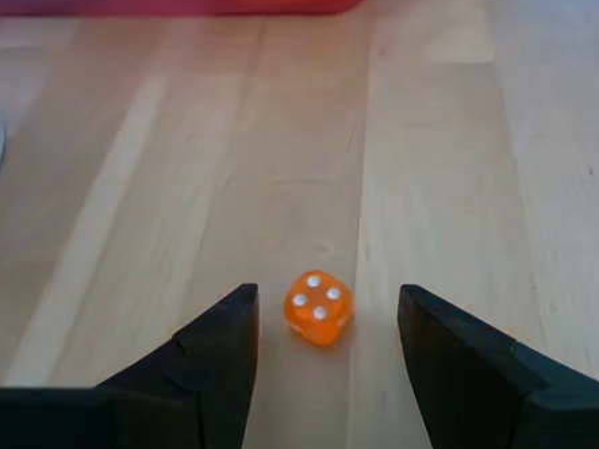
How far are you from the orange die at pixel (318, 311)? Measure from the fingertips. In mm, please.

8 mm

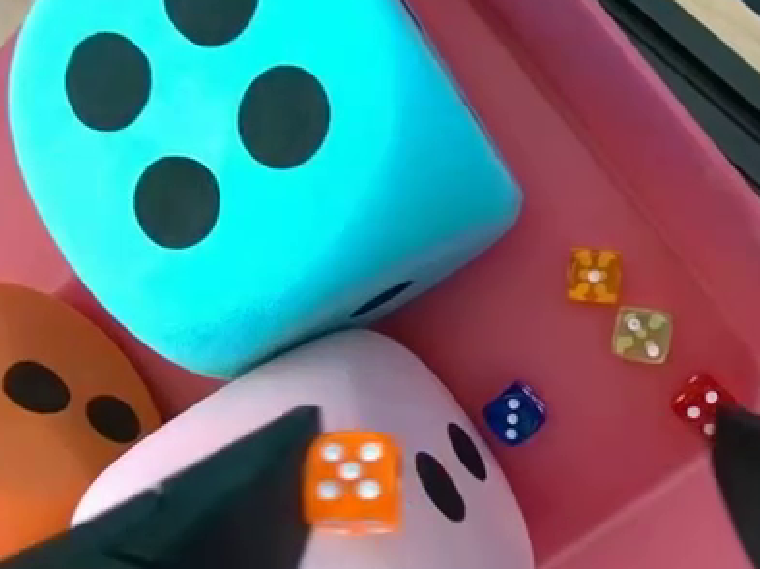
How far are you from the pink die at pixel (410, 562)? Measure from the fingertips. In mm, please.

36 mm

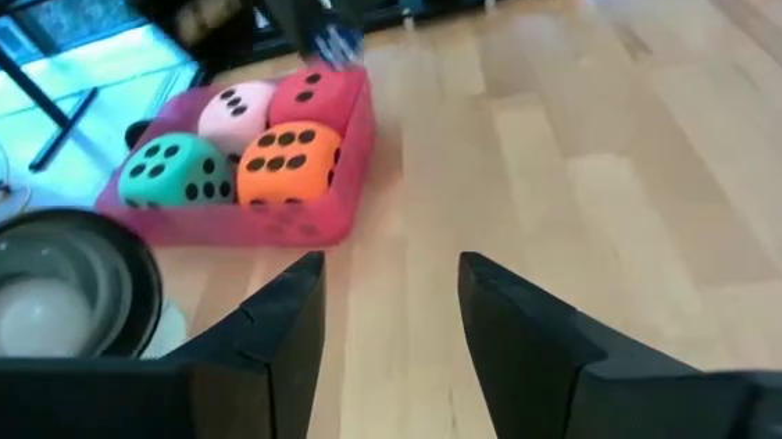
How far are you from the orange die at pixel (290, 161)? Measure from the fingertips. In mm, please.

271 mm

